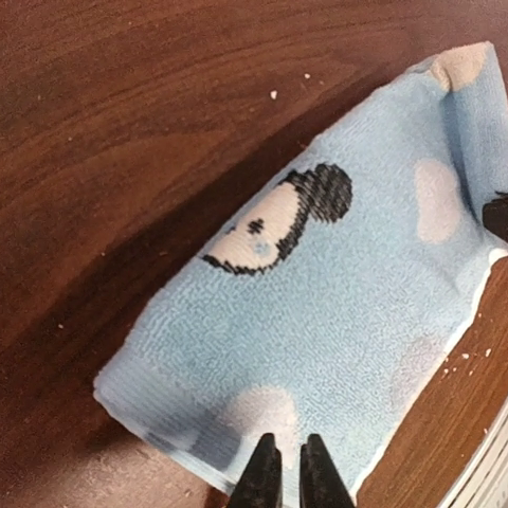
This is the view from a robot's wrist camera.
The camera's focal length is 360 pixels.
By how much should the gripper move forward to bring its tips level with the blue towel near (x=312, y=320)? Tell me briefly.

The gripper's remaining advance to be level with the blue towel near (x=312, y=320) is 42 millimeters.

